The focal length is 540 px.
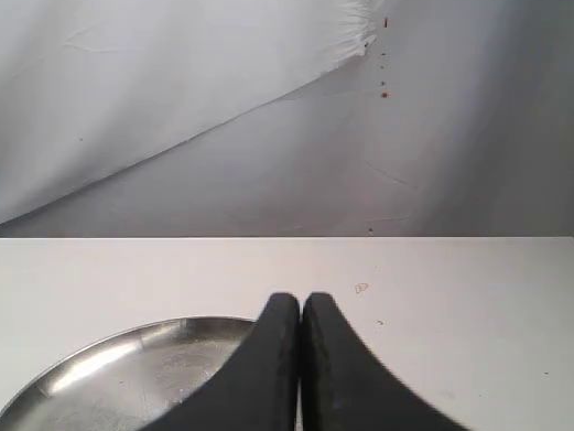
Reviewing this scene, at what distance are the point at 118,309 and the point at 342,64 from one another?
0.443 m

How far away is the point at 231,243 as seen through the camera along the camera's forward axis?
69.3 centimetres

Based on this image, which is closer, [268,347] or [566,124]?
[268,347]

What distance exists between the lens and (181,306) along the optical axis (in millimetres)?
557

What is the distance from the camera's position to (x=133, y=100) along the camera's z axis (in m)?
0.768

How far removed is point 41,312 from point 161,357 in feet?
0.532

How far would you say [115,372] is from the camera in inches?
18.08

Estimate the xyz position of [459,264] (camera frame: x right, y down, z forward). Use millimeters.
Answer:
(202, 57, 634)

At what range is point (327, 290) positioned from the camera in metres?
0.581

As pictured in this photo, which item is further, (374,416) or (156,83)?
(156,83)

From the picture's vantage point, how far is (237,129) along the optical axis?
79.6cm

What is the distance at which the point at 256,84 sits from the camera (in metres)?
0.766

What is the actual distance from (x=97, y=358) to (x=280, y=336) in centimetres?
41.8

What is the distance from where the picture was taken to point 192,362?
47.2 cm

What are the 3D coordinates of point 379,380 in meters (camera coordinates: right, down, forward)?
(0.014, 0.025, 0.081)

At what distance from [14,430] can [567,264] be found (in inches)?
22.77

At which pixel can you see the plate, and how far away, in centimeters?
[86,367], 45.9 centimeters

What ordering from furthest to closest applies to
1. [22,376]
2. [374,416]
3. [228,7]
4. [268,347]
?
[228,7] → [22,376] → [268,347] → [374,416]
